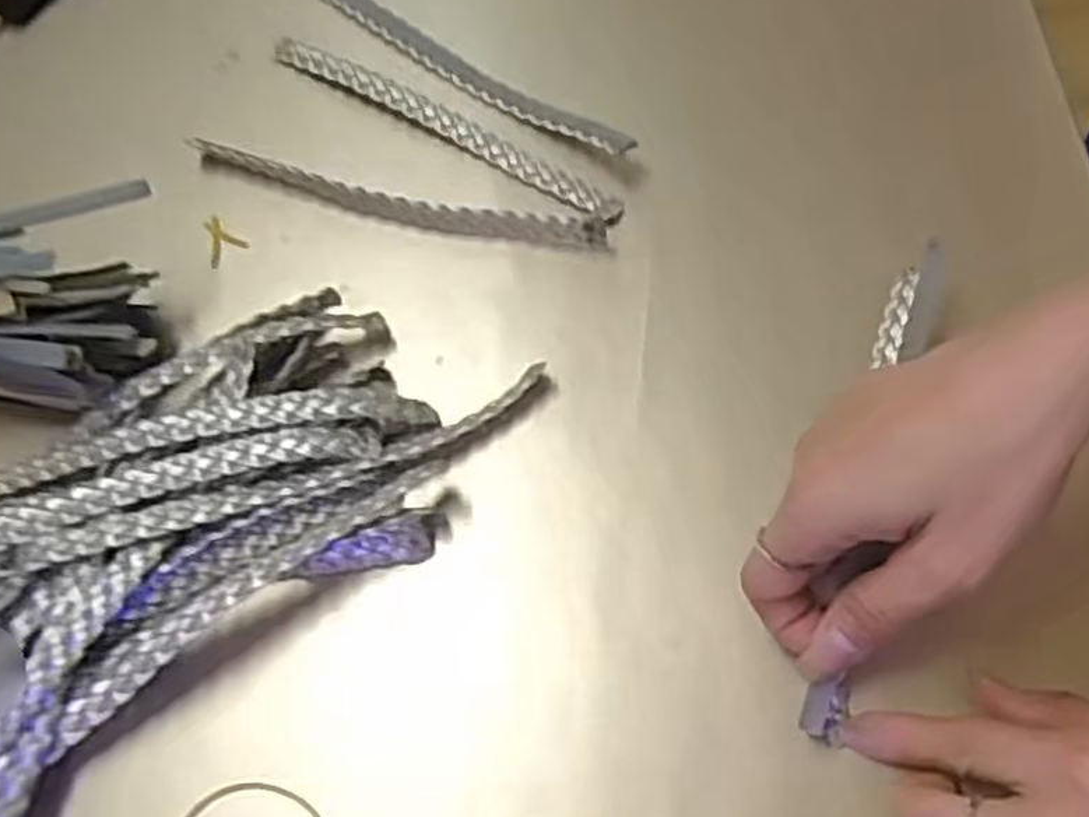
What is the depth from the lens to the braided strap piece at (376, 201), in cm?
41.2
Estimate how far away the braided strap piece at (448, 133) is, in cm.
42.8
